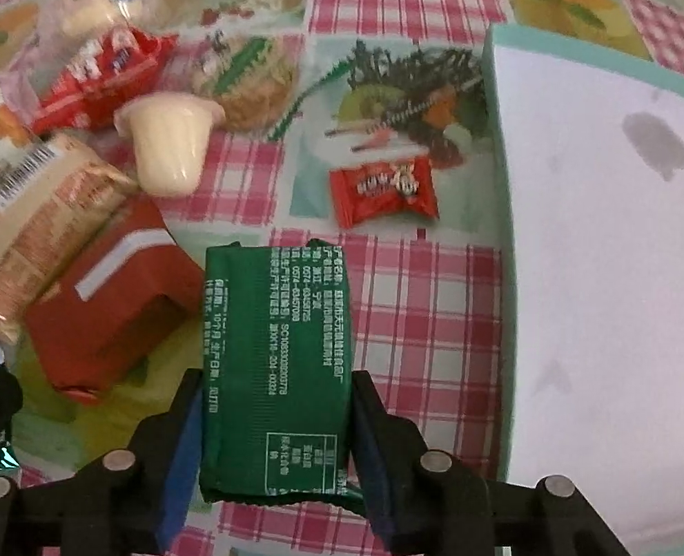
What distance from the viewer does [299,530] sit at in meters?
0.130

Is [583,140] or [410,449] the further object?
[583,140]

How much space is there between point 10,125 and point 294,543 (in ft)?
0.769

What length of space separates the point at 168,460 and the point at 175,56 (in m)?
0.223

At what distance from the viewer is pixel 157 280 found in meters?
0.133

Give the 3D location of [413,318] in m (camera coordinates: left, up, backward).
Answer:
(-0.026, -0.015, -0.156)

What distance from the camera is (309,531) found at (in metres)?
0.130

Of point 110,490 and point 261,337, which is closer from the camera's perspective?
point 110,490

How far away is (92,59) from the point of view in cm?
15.8

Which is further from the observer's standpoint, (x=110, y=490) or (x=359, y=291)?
(x=359, y=291)

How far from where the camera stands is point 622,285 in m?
0.154

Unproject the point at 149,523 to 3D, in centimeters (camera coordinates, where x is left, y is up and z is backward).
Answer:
(3.2, -4.3, -6.0)

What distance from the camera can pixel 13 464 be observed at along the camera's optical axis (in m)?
0.132

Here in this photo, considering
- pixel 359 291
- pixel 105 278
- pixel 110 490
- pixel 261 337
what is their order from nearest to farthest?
pixel 110 490 → pixel 261 337 → pixel 105 278 → pixel 359 291

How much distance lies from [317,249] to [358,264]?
0.053 m

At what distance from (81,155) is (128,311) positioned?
0.080m

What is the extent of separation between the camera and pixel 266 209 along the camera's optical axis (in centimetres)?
17.3

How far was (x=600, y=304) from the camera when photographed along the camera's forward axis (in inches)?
5.99

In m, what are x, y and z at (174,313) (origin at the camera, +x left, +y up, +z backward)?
(0.061, -0.013, -0.147)

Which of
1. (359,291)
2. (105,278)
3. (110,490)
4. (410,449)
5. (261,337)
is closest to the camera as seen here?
(110,490)

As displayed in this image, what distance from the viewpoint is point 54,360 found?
12.5 cm

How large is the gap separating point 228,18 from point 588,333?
254 mm

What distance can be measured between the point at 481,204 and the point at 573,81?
0.101 m
